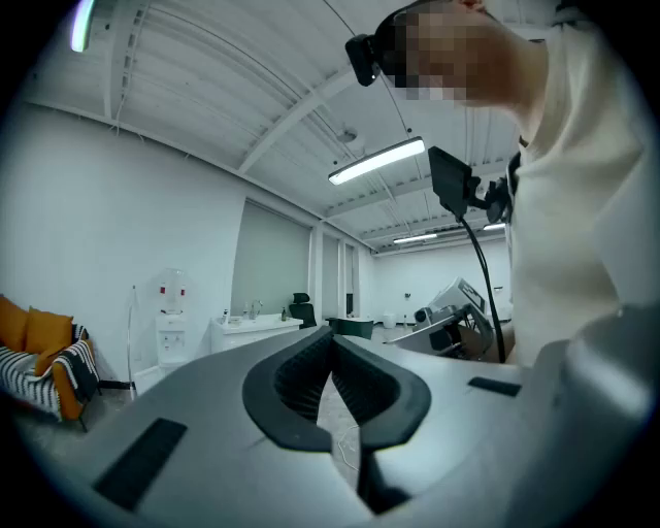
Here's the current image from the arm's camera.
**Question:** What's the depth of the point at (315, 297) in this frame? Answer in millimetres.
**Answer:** about 3072 mm

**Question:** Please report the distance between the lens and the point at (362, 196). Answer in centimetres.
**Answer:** about 287.8 cm

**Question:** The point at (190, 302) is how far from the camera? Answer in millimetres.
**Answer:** about 1363 mm

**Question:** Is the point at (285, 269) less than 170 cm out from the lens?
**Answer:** no

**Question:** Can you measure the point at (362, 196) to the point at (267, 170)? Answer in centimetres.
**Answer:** about 177.1 cm

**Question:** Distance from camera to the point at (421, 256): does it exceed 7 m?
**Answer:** no

